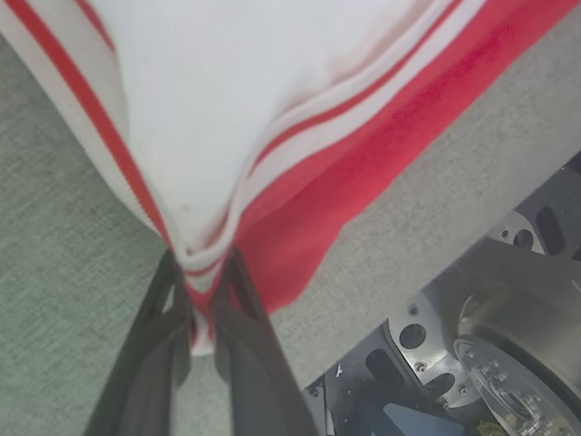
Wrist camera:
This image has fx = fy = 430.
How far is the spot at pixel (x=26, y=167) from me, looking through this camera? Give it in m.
0.093 metres
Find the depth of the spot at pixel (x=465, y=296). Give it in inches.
18.3 inches
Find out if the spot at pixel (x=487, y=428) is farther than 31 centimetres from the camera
yes
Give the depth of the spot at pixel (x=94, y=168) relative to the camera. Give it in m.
0.099 metres
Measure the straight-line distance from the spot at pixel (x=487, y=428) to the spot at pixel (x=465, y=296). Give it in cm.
19.3 centimetres
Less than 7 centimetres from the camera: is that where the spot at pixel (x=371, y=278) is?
no
